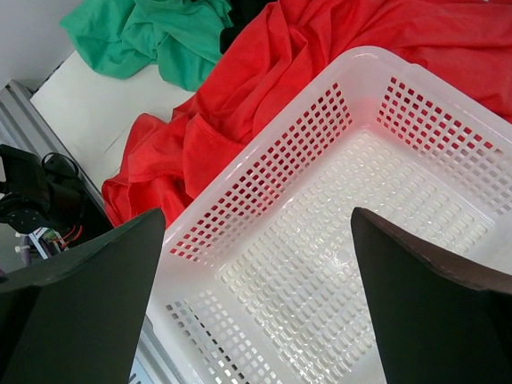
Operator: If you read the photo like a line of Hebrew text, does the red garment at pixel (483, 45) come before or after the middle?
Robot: Before
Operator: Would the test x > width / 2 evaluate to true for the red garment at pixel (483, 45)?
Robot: Yes
